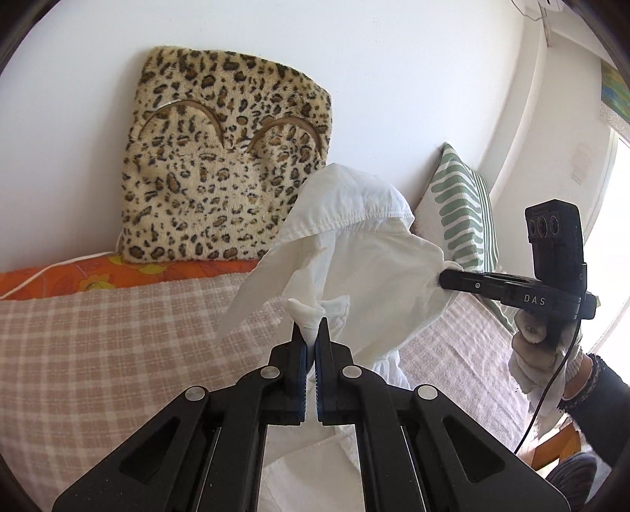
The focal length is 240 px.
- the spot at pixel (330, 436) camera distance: 19.9 cm
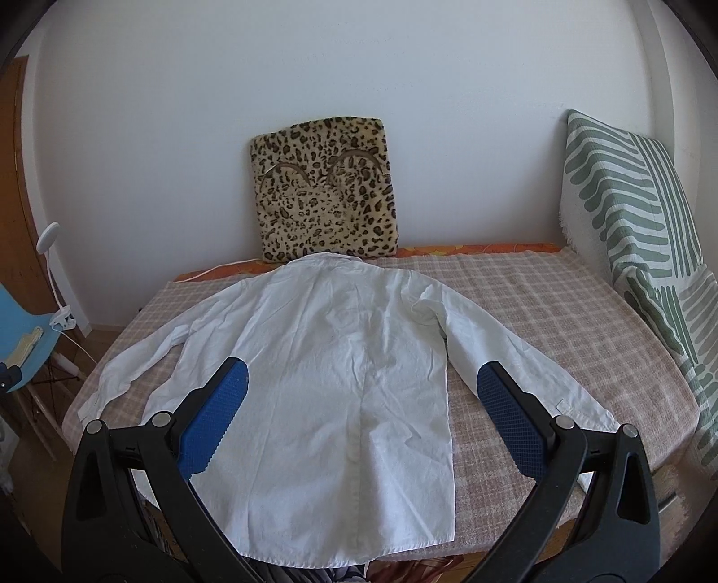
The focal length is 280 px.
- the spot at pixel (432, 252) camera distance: 67.9 cm
